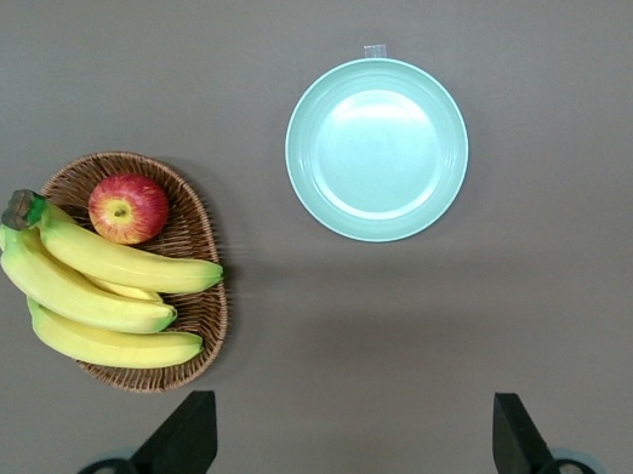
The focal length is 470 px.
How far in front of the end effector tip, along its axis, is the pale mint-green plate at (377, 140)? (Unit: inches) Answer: about 14.6 inches
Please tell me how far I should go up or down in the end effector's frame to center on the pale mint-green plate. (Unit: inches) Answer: 4.9 inches up
